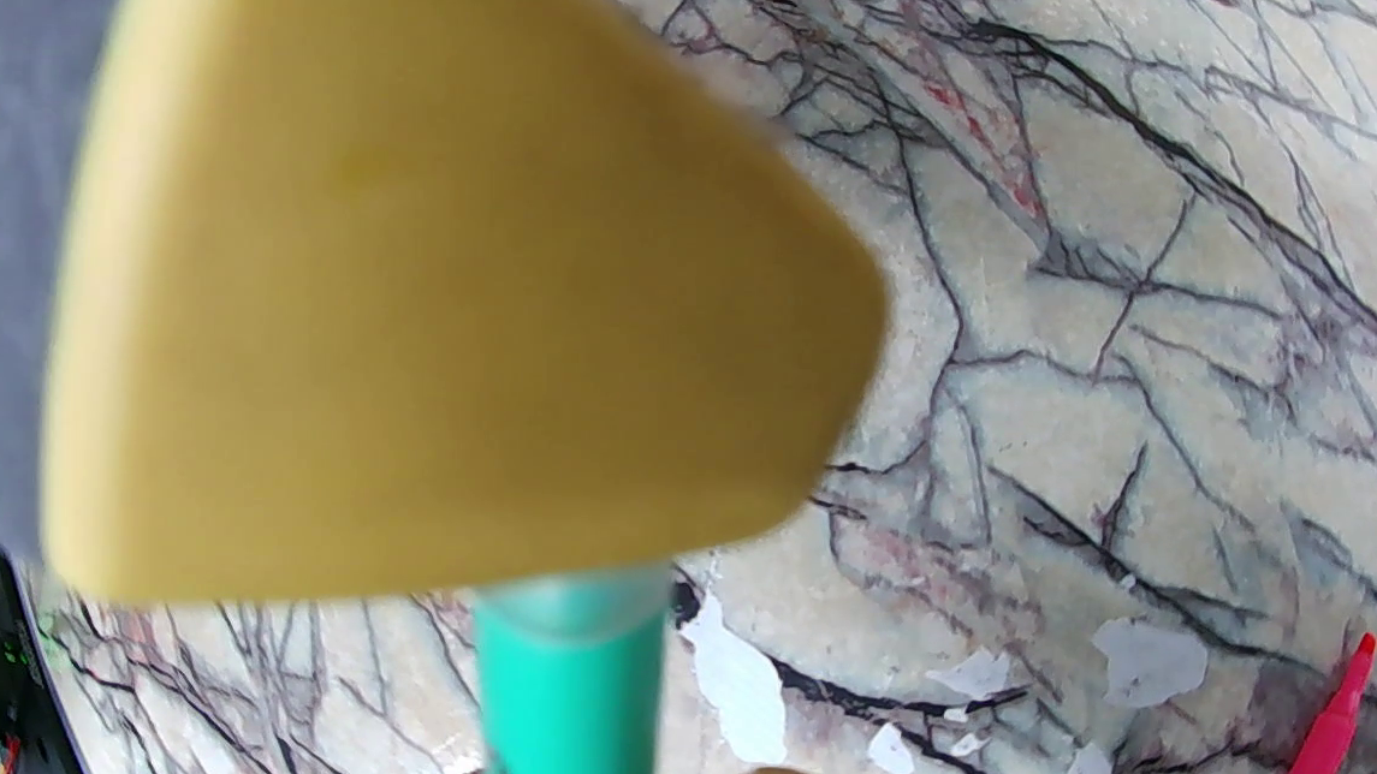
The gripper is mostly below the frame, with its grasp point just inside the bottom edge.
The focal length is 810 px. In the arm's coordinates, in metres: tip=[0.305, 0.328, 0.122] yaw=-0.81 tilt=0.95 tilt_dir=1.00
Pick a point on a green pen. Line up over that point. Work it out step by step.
Green pen: at (564, 751)
Going straight down, the gripper lands at: (656, 742)
Gap right in the picture ≈ 0.007 m, ignoring height (the point only appears left of the landing spot because of the viewpoint)
Gap up in the picture ≈ 0.002 m
Picture right, in the arm's axes = (cos(yaw), sin(yaw)) = (cos(-0.81), sin(-0.81)) = (0.689, -0.724)
Picture up, in the arm's axes = (-sin(yaw), cos(yaw)) = (0.724, 0.689)
Move = gap right × picture right + gap up × picture up = 0.007 × (0.689, -0.724) + 0.002 × (0.724, 0.689) = (0.006, -0.004) m
New position = tip + move = (0.305, 0.328) + (0.006, -0.004) = (0.311, 0.324) m
Length of the move = √(0.006² + (-0.004)²) = 0.007 m
Already lined up (within 0.02 m)? 0.007 < 0.02, so yes
